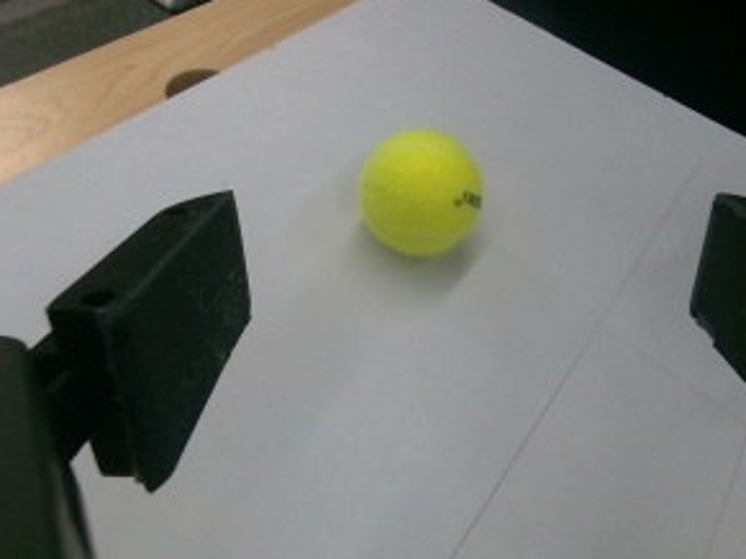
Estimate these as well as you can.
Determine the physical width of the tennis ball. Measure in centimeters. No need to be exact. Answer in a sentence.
I'd say 6 cm.

